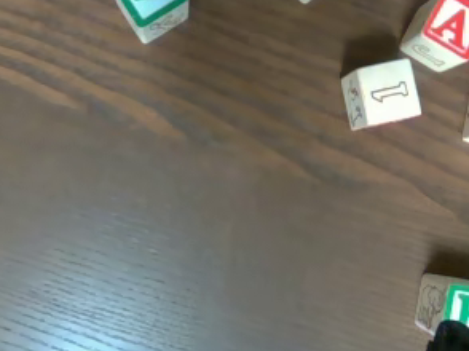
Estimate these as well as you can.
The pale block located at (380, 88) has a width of 4 centimetres.
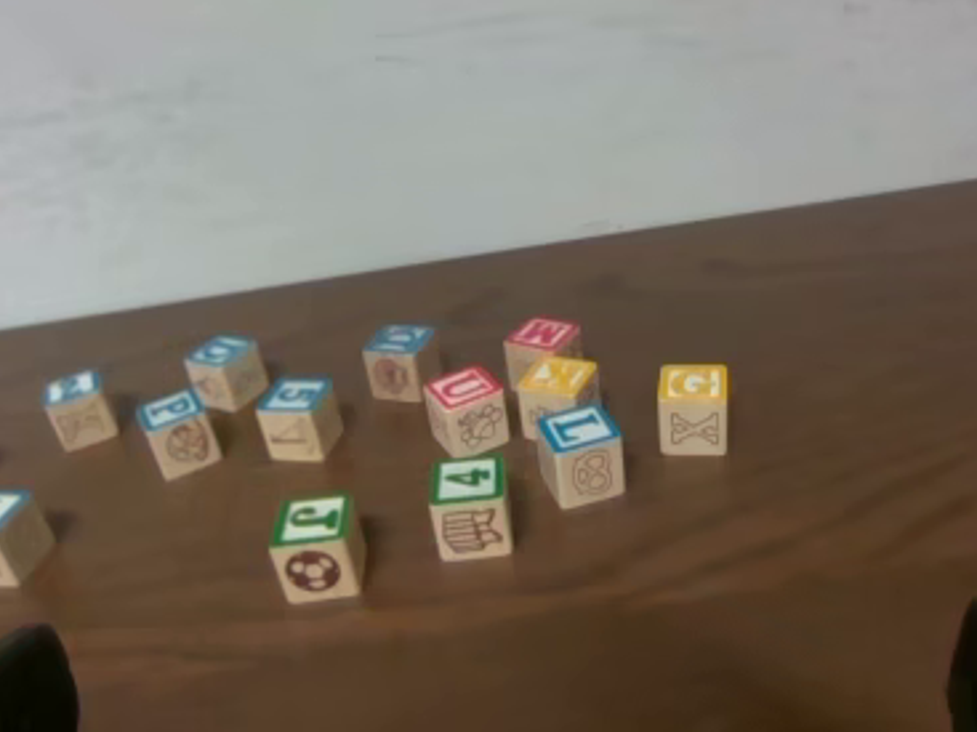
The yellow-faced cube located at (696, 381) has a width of 3 centimetres.
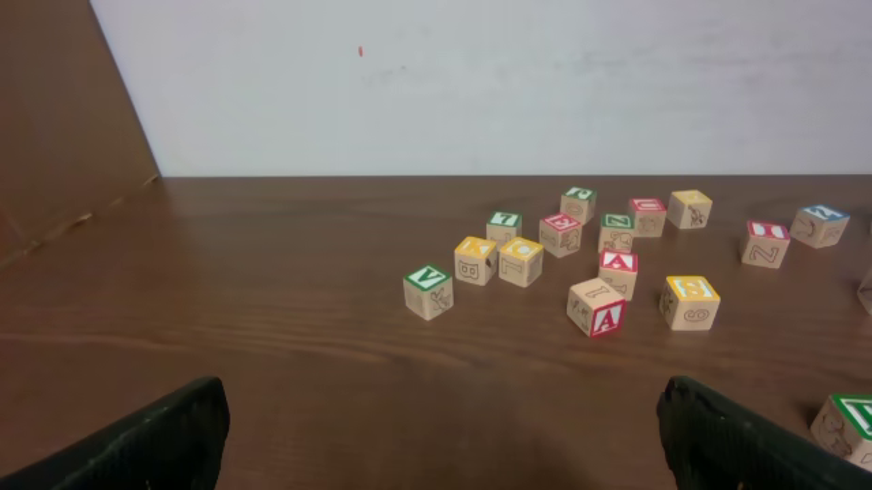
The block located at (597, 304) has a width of 5 centimetres.
